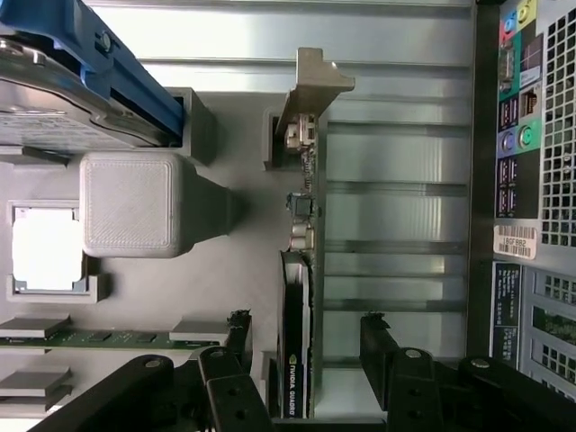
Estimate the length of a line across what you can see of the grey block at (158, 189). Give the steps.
True span ≈ 2.8 cm
Opposite edges: (158, 150), (158, 257)
Span in the image = 257 - 150 = 107 px
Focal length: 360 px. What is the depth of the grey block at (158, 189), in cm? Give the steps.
Depth = focal length × true span / span in the image = 360 × 2.8 / 107 = 9.4 cm
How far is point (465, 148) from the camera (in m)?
0.236
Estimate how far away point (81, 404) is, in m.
0.078
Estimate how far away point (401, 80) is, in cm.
23.5
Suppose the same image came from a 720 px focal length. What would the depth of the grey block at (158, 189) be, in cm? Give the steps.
Depth = focal length × true span / span in the image = 720 × 2.8 / 107 = 18.8 cm
